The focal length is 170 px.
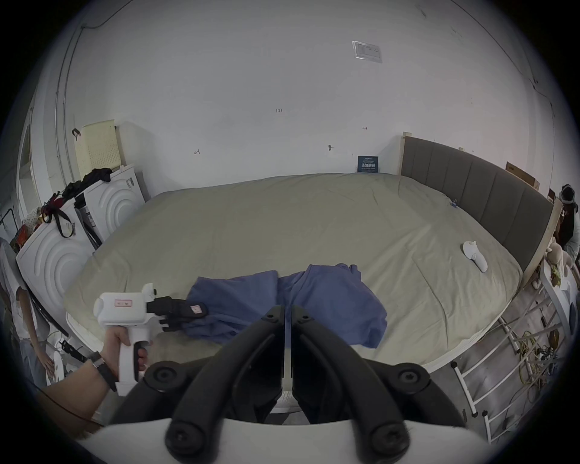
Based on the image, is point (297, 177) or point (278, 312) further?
point (297, 177)

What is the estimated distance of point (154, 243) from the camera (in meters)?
0.56

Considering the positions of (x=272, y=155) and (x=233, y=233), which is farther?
(x=272, y=155)

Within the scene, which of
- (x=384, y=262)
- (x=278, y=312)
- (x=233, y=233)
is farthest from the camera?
(x=233, y=233)

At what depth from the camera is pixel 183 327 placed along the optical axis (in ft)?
0.84

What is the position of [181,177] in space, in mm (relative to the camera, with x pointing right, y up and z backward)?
(-880, 447, -1167)

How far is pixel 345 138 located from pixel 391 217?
2.567 feet

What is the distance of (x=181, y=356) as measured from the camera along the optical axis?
0.23 metres

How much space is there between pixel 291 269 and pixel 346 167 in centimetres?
105.2

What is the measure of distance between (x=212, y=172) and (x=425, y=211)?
1.36 meters

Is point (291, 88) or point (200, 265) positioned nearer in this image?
point (200, 265)

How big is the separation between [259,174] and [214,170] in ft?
1.14

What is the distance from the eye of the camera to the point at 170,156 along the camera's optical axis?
106.1 cm

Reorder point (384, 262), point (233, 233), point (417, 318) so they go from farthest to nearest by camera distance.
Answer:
point (233, 233) → point (384, 262) → point (417, 318)

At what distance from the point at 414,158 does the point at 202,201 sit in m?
1.38

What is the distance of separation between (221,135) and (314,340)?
1.30 m

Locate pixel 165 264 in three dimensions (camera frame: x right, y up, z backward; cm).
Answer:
(-40.4, -10.5, -45.6)

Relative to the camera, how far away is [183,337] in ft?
0.89

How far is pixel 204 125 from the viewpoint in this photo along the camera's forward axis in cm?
97.1

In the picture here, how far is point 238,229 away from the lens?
59.7 cm

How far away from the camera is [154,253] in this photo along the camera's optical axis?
50.7cm

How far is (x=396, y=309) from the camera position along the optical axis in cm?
29.9

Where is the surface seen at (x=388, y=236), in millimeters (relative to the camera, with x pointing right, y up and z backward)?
(323, -12, -502)
